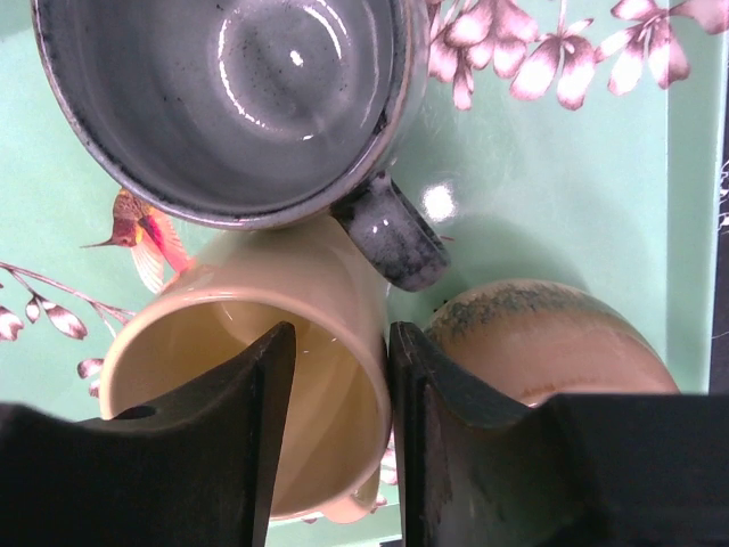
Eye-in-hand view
hey which is further back, pixel <712, 165> or pixel <704, 373>
[a] pixel <712, 165>
[b] pixel <704, 373>
Answer: b
hey which is further back, pixel <670, 55> or pixel <711, 418>
[a] pixel <670, 55>
[b] pixel <711, 418>
Answer: a
hey which is further back, pixel <402, 425> or pixel <589, 515>
[a] pixel <402, 425>
[b] pixel <589, 515>
Answer: a
Find the depth of pixel <280, 276>.
[a] 119 millimeters
[b] 70 millimeters
Answer: a
Pixel <711, 418> and pixel <670, 55>: distance?
[a] 193 millimeters
[b] 46 millimeters
[c] 94 millimeters
[d] 397 millimeters
Answer: a
